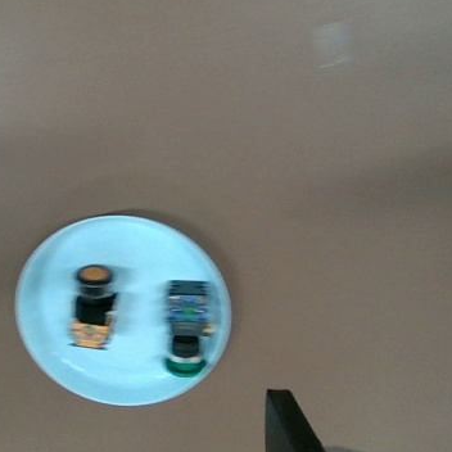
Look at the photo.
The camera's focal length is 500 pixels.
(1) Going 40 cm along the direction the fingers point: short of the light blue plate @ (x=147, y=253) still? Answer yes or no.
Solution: No.
